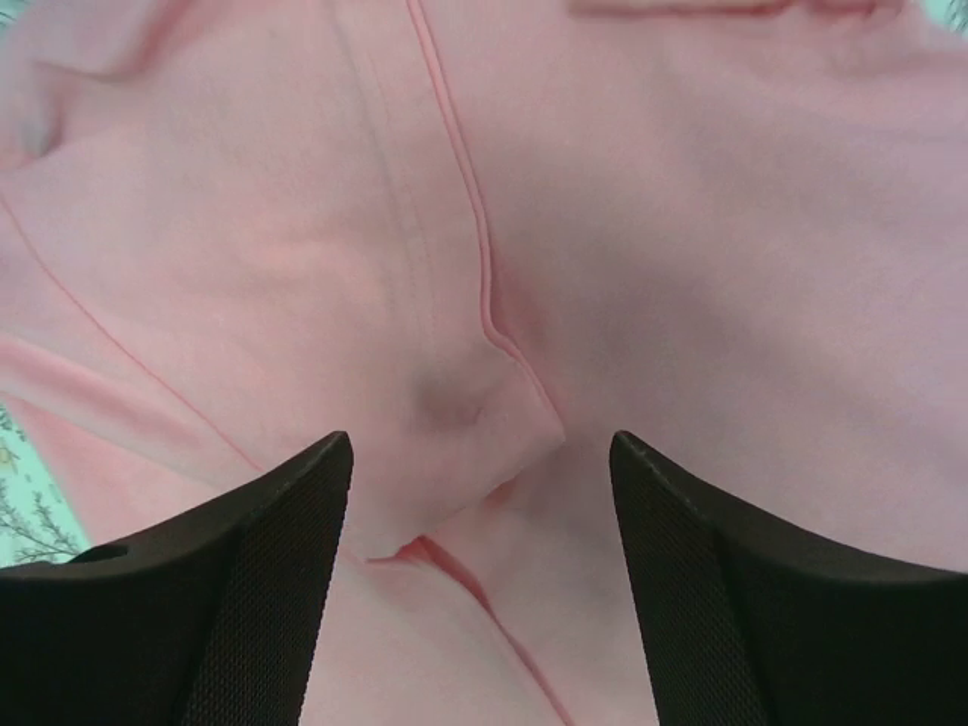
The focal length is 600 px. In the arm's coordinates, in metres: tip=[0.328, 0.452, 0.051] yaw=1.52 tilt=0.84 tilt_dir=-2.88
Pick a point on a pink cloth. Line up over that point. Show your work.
Pink cloth: pixel (475, 235)
Where the gripper would land: (519, 422)
Offset right in the picture ≈ -0.014 m
Offset up in the picture ≈ 0.057 m
Picture right, in the arm's axes = (cos(yaw), sin(yaw)) = (cos(1.52), sin(1.52)) = (0.051, 0.999)
Picture up, in the arm's axes = (-sin(yaw), cos(yaw)) = (-0.999, 0.051)
Move = offset right · picture right + offset up · picture up = -0.014 · (0.051, 0.999) + 0.057 · (-0.999, 0.051) = (-0.058, -0.011) m
Target = tip + move = (0.328, 0.452) + (-0.058, -0.011) = (0.270, 0.441) m
Length of the move = √((-0.058)² + (-0.011)²) = 0.059 m
Already lined up (within 0.02 m)? 0.059 ≥ 0.02, so no
